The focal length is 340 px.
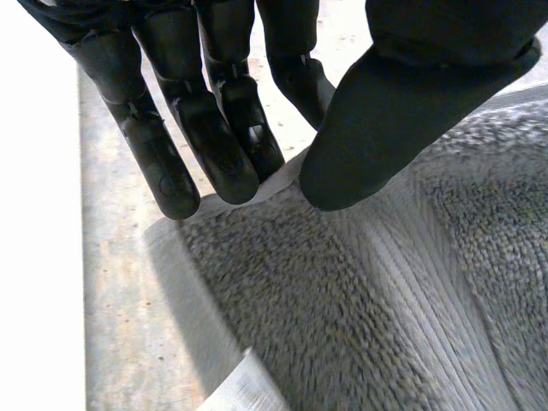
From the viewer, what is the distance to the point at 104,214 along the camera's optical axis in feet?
2.088

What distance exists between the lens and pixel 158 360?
543 millimetres

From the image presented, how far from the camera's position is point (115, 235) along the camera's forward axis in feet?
2.042

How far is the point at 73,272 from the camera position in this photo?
598 millimetres

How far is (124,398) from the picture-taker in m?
0.525

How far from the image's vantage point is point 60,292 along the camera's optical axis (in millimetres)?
585

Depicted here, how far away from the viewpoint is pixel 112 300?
0.581 m

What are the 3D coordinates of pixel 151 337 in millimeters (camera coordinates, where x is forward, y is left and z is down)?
(556, 204, 215)

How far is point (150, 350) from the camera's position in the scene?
1.801 feet

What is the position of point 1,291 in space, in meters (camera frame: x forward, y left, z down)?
(0.574, 0.471, 0.144)

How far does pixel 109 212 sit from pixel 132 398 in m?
0.326
